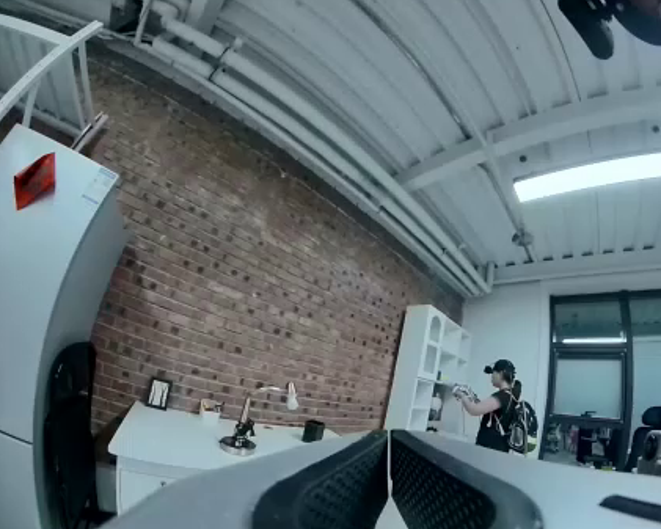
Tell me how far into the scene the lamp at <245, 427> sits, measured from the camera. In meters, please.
The estimated depth of the lamp at <245, 427> from the camera is 0.83 meters.
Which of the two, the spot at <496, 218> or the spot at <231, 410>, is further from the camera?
Of the spot at <496, 218> and the spot at <231, 410>, the one with the larger depth is the spot at <496, 218>.
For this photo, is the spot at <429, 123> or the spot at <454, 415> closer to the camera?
From the camera's viewpoint, the closer of the spot at <429, 123> and the spot at <454, 415> is the spot at <429, 123>.
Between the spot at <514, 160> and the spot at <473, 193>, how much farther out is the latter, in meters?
The difference in camera distance, the spot at <473, 193> minus the spot at <514, 160>, is 0.48 meters.
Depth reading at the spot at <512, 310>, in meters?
The distance from the camera to the spot at <512, 310> is 2.38 meters.
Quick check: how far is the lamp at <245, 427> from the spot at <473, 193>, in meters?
The segment joining the lamp at <245, 427> and the spot at <473, 193> has a length of 2.45 meters.
